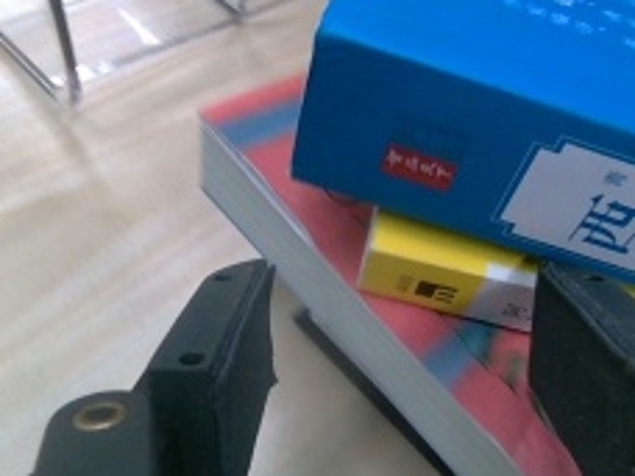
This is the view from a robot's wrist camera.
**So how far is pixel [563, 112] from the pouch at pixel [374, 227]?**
Not in view.

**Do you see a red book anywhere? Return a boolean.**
True

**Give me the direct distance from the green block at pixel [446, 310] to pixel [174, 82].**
Green block not found.

